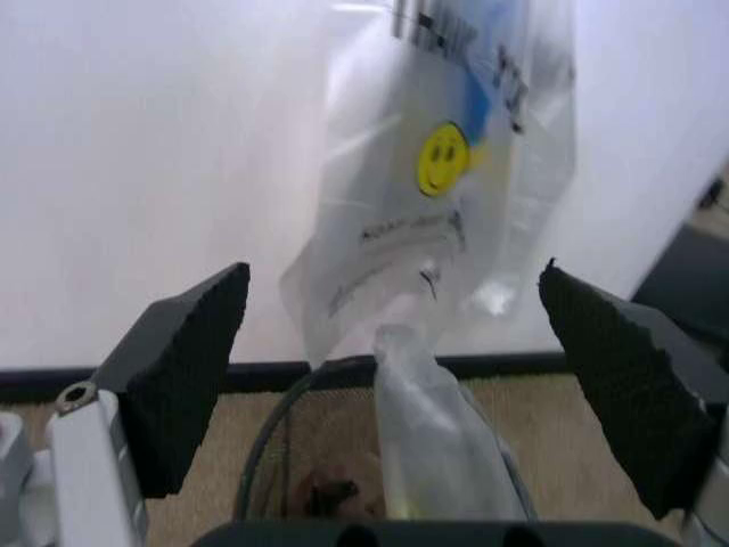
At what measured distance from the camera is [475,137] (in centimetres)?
41.8

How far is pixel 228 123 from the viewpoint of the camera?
0.378 meters

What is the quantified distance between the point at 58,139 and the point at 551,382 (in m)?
0.850

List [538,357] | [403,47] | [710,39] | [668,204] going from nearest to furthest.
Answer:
1. [403,47]
2. [710,39]
3. [668,204]
4. [538,357]

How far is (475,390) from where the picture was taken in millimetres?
708

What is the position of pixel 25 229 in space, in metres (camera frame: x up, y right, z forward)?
(0.038, -0.359, 0.388)

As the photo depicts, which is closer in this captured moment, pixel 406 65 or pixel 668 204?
pixel 406 65

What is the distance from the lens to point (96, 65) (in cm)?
32.7

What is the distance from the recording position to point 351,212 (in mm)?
313

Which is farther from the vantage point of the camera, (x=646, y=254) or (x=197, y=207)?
(x=646, y=254)

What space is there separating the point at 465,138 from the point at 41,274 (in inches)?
19.48

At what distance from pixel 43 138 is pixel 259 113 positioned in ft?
0.661

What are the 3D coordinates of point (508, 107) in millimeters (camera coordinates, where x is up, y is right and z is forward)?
(139, 159, 402)

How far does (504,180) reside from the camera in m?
0.453

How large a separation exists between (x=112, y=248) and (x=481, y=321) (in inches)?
21.57

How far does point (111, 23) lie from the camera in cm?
31.4

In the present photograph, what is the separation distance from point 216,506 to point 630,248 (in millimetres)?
722

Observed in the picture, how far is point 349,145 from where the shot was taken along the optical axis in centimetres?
28.7

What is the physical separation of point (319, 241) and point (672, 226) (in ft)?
2.129

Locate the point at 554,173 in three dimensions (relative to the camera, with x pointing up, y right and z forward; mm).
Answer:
(93, 230, 443)

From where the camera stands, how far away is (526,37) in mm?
364

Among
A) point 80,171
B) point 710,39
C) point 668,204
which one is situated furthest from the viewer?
point 668,204

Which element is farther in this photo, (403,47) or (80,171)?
(80,171)
